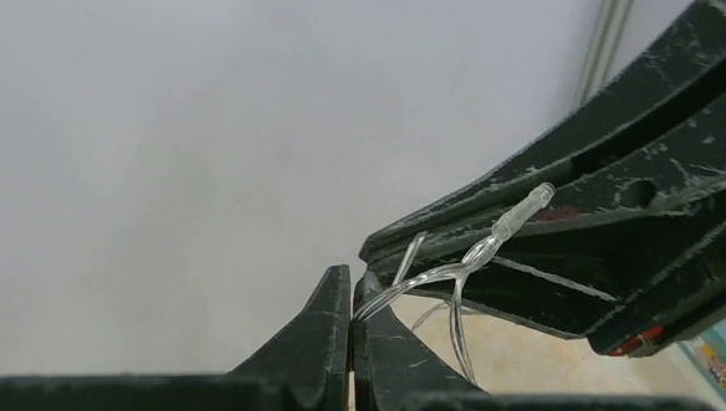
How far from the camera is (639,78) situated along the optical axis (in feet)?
0.50

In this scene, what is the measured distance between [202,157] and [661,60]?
30.2cm

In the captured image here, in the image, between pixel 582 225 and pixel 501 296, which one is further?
pixel 501 296

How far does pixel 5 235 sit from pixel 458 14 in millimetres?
418

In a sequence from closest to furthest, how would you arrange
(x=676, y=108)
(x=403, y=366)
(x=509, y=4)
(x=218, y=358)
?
(x=403, y=366) < (x=676, y=108) < (x=218, y=358) < (x=509, y=4)

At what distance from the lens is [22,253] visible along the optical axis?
31.5 cm

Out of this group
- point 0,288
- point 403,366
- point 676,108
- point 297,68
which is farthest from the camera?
point 297,68

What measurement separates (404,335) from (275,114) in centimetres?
33.4

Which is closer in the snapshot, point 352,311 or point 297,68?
point 352,311

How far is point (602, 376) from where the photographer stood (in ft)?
1.88

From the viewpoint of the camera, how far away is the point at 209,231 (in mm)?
422

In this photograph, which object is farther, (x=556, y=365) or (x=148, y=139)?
(x=556, y=365)

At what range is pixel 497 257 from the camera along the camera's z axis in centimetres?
16.4

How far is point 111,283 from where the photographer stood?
377mm

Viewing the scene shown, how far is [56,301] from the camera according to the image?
0.35 metres

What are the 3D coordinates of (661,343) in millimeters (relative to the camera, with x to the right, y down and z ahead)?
(96, 44, 173)

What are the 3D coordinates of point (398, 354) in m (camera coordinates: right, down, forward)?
(0.006, 0.024, 0.088)

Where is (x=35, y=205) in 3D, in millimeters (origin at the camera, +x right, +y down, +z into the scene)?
(-191, 0, 306)

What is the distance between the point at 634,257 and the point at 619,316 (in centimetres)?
2.1

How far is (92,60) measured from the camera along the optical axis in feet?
0.95

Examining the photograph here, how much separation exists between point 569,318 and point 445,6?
38.5cm

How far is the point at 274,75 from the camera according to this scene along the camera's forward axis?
389mm

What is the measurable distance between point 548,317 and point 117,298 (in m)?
0.32
